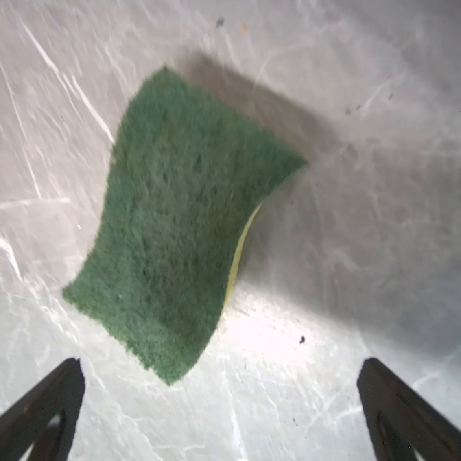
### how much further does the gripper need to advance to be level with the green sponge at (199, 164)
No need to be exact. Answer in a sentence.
It's 4 centimeters.

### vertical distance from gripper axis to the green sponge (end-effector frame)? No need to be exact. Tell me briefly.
6 centimeters up.

